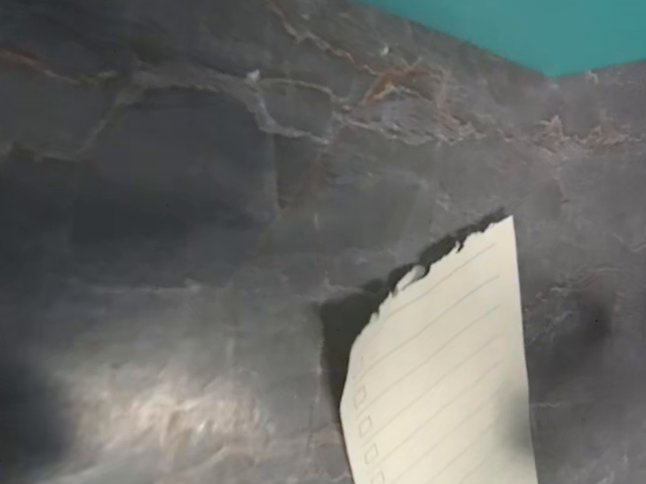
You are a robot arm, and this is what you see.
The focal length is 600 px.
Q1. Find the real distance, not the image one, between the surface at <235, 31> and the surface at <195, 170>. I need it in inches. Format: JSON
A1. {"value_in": 1.0}

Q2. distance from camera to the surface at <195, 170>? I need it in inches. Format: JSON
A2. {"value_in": 4.6}

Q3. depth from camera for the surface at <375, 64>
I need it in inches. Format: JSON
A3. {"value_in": 5.4}

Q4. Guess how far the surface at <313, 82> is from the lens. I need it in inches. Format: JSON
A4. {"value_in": 5.0}

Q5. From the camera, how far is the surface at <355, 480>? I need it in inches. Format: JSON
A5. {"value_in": 6.3}

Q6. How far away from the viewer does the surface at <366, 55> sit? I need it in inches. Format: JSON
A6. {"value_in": 5.3}

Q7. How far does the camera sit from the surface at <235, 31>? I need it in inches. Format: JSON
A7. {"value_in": 4.6}

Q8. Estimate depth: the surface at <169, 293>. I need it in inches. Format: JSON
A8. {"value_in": 4.7}

